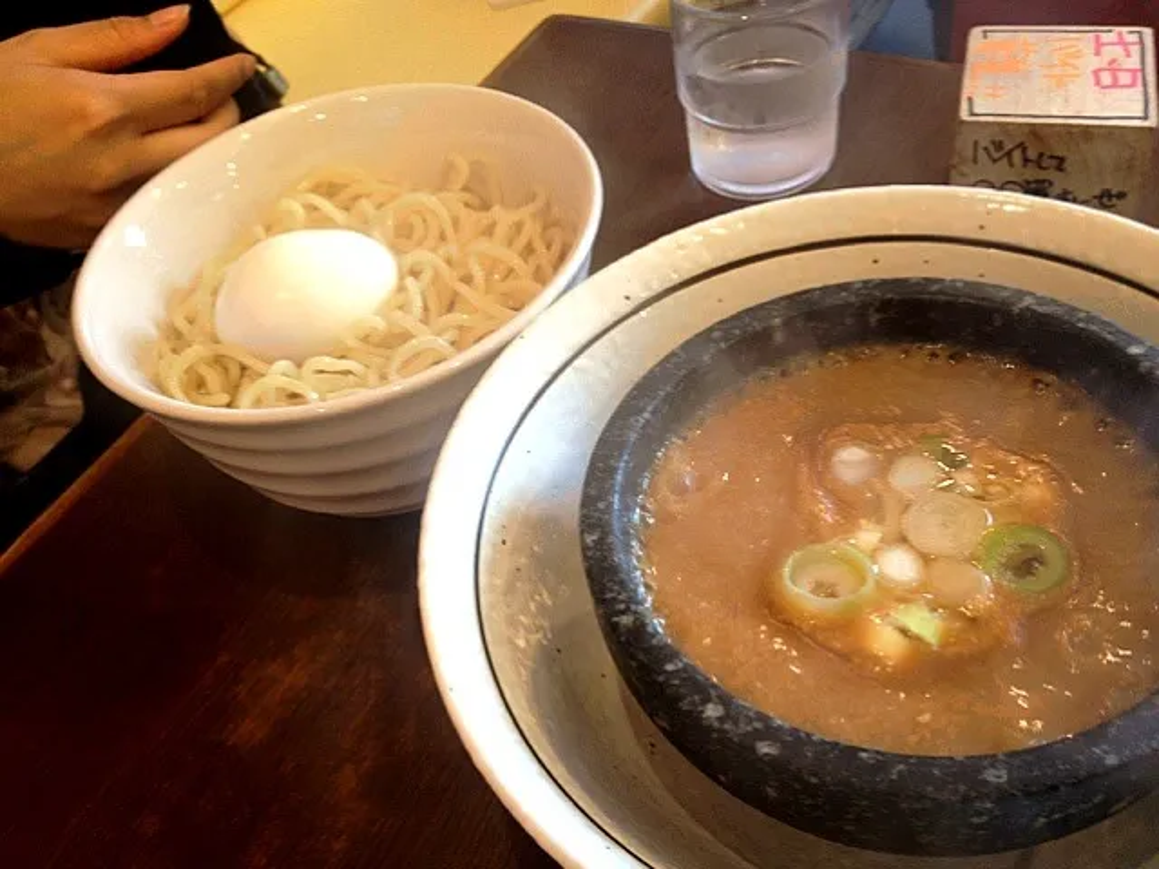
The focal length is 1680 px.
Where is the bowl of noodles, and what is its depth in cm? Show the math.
Location: (402, 357)
Edges: (124, 397), (591, 154)
Span in pixels = √((591 - 124)² + (397 - 154)²) = 526 px
Actual span ≈ 17.0 cm
Depth = focal length × actual span / span in pixels = 1680 × 17.0 / 526 = 54.3 cm
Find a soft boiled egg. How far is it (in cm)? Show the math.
Location: (303, 292)
Edges: (216, 324), (393, 257)
Span in pixels = √((393 - 216)² + (324 - 257)²) = 189 px
Actual span ≈ 5.9 cm
Depth = focal length × actual span / span in pixels = 1680 × 5.9 / 189 = 52.4 cm
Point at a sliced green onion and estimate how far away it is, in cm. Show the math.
Location: (826, 582)
Edges: (772, 587), (873, 576)
Span in pixels = √((873 - 772)² + (587 - 576)²) = 102 px
Actual span ≈ 2.5 cm
Depth = focal length × actual span / span in pixels = 1680 × 2.5 / 102 = 41.2 cm
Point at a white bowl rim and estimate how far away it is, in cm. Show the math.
Location: (377, 393)
Edges: (84, 357), (602, 194)
Span in pixels = √((602 - 84)² + (357 - 194)²) = 543 px
Actual span ≈ 14.7 cm
Depth = focal length × actual span / span in pixels = 1680 × 14.7 / 543 = 45.5 cm
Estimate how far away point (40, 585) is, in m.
0.511
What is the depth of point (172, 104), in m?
0.592
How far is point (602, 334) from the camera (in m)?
0.456
